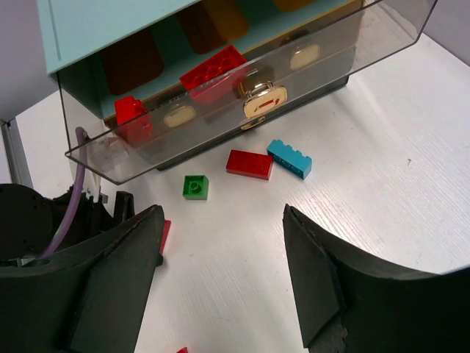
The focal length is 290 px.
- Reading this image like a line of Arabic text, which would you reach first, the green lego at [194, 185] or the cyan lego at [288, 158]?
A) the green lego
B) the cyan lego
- B)
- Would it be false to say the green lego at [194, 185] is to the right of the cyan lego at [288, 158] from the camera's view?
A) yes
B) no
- A)
